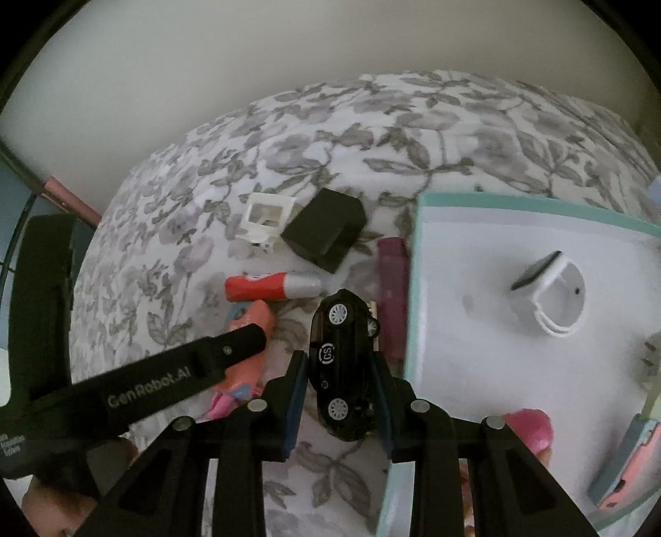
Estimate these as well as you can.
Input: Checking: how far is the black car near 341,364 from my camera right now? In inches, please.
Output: 4.3 in
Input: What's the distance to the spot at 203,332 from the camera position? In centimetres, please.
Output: 20.6 cm
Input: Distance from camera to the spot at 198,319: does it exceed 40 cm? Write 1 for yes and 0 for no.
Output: 0
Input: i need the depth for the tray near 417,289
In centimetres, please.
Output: 13.2 cm
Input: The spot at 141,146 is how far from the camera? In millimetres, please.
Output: 490 mm
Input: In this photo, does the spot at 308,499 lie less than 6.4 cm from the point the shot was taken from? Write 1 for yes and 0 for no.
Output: 0
